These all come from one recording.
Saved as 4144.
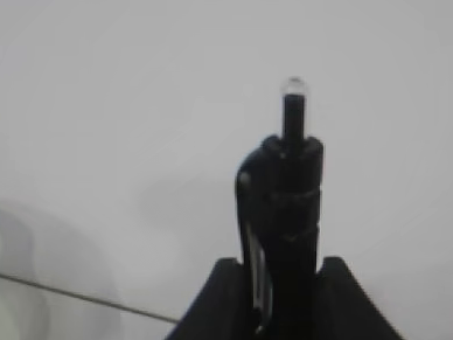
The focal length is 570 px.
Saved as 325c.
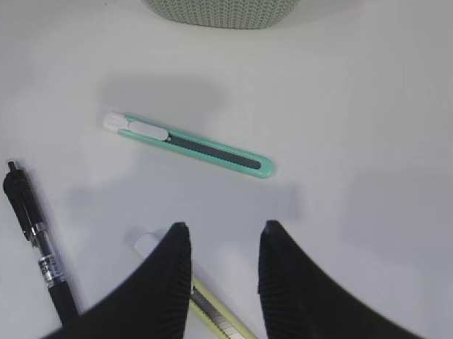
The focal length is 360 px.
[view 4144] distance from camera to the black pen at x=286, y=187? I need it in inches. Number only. 4.1
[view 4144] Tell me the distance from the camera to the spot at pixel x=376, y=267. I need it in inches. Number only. 14.0
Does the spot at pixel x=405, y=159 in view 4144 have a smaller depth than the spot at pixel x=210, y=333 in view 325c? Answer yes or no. no
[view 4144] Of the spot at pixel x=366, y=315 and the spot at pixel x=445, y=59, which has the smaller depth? spot at pixel x=366, y=315
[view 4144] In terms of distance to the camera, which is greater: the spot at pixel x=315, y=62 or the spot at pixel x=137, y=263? spot at pixel x=315, y=62
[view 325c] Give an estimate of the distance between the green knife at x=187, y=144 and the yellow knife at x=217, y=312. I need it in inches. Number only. 4.5
